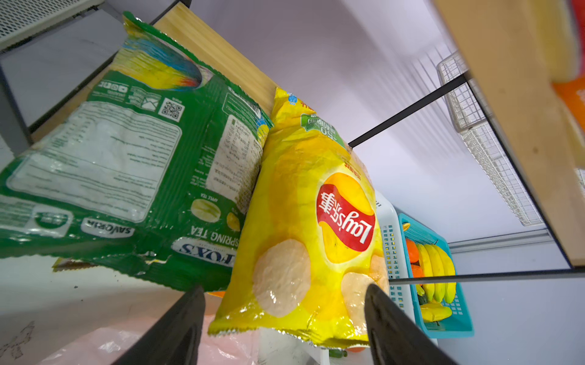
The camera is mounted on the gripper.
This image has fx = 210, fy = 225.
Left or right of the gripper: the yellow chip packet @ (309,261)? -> Right.
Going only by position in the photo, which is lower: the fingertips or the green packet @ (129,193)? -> The fingertips.
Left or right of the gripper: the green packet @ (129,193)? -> Left.
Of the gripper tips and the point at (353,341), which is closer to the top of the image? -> The gripper tips.
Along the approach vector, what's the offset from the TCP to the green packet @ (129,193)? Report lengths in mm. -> ~33 millimetres.
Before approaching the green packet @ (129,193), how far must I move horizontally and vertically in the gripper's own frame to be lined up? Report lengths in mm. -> Left 82 millimetres, then up 33 millimetres.
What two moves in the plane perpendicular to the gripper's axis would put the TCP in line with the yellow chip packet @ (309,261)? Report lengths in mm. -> Right 17 millimetres, then down 23 millimetres.
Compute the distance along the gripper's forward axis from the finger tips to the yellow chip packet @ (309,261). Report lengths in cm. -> ~4 centimetres.
